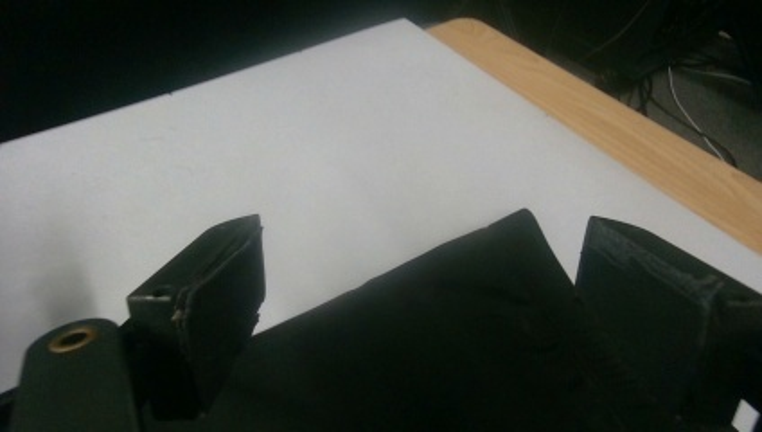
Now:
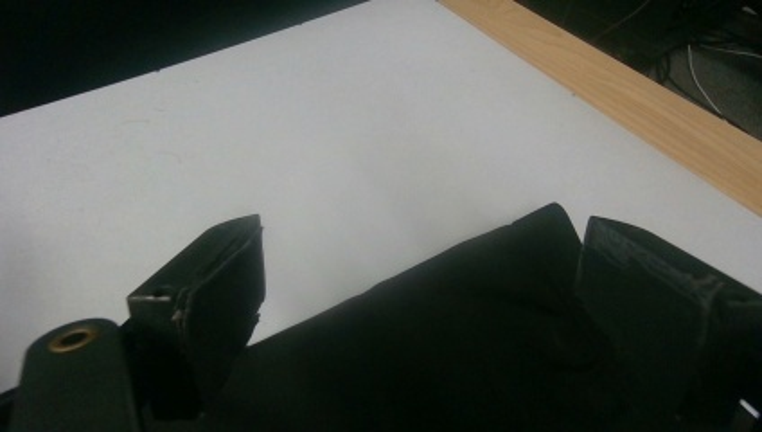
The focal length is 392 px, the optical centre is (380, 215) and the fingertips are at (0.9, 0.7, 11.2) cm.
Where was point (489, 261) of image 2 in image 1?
[467, 259]
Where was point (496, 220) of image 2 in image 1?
[475, 223]
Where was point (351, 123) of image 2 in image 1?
[346, 139]
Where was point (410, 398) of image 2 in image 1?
[397, 380]
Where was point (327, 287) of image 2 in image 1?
[324, 283]
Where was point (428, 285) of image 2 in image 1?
[414, 280]
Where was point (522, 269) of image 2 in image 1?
[496, 266]
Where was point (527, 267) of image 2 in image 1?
[500, 264]
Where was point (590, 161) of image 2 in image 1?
[559, 173]
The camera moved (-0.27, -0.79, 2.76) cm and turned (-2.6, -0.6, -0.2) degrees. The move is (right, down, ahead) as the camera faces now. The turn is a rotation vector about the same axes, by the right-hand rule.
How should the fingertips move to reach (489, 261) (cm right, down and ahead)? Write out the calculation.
Same point in image 1: (467, 259)
Lens distortion: small
Without the rotation = (467, 259) rotated by (2.6, 0.6, 0.2) degrees = (471, 241)
Shift in y = 241 - 261 = -20 px
Pixels from centre = 241 - 215 = 26 px
Depth = (focal length * move down - pixels from centre * move ahead) / shift = (392 * (-0.79) - 26 * 2.76) / (-20) = (-309.68 - 71.76) / (-20) = -381.44 / (-20) = 19.1 cm
Right of the camera = (x - centre x) * depth / focal length = (489 - 380) * 19.1 / 392 = 5.3 cm
Down from the camera = (y - centre y) * depth / focal length = (261 - 215) * 19.1 / 392 = 2.2 cm
From the fingertips = (right, down, depth) - fingertips = (5.3, 2.2, 19.1) - (0.9, 0.7, 11.2) = (4.4, 1.5, 7.9) cm
Between the fingers? no
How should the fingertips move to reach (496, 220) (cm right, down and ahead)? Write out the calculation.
Same point in image 1: (475, 223)
Lens distortion: small
Without the rotation = (475, 223) rotated by (2.6, 0.6, 0.2) degrees = (479, 206)
Shift in x = 479 - 496 = -17 px
Pixels from centre = 479 - 380 = 99 px
Depth = (focal length * move right - pixels from centre * move ahead) / shift = (392 * (-0.27) - 99 * 2.76) / (-17) = (-105.84 - 273.24) / (-17) = -379.08 / (-17) = 22.3 cm
Right of the camera = (x - centre x) * depth / focal length = (496 - 380) * 22.3 / 392 = 6.6 cm
Down from the camera = (y - centre y) * depth / focal length = (220 - 215) * 22.3 / 392 = 0.3 cm
From the fingertips = (right, down, depth) - fingertips = (6.6, 0.3, 22.3) - (0.9, 0.7, 11.2) = (5.7, -0.4, 11.1) cm
Between the fingers? no
